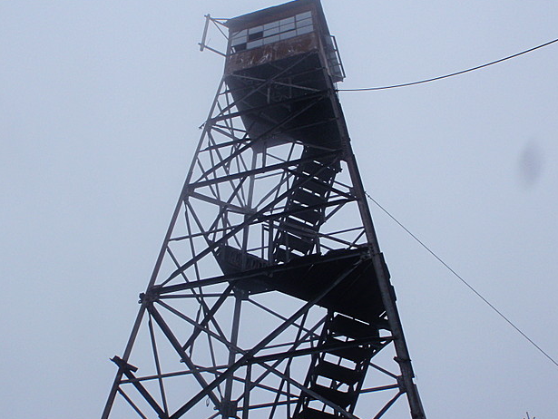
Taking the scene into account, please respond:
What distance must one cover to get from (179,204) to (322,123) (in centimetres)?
336

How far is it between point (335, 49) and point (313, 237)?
21.2 feet

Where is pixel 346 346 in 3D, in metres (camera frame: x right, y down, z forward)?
(0.86, 1.76, 6.51)

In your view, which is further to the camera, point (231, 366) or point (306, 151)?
point (306, 151)

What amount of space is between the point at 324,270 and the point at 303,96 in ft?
13.3

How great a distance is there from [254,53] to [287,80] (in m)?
1.34

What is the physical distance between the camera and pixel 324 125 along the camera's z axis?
11.2m

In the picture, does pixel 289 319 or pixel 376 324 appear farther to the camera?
pixel 376 324

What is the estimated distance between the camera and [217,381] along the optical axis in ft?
21.3

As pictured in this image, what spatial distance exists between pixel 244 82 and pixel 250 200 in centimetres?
286

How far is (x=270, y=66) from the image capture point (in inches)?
461

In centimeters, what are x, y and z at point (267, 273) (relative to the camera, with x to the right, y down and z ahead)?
(-17, 93, 742)

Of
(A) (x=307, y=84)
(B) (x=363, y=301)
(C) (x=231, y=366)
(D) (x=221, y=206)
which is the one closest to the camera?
(C) (x=231, y=366)

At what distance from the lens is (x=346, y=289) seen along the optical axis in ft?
25.8

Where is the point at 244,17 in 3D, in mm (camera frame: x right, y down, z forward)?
(-925, -5153, 13419)

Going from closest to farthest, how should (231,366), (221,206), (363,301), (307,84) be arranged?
(231,366), (363,301), (221,206), (307,84)

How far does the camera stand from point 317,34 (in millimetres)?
11930

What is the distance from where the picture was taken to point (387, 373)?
7794 mm

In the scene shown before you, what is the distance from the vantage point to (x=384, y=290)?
647 cm

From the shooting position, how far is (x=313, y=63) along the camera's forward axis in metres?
11.7

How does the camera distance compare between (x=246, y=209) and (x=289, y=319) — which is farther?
(x=246, y=209)

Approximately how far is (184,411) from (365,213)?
3.70m

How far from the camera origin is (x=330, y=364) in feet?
25.0
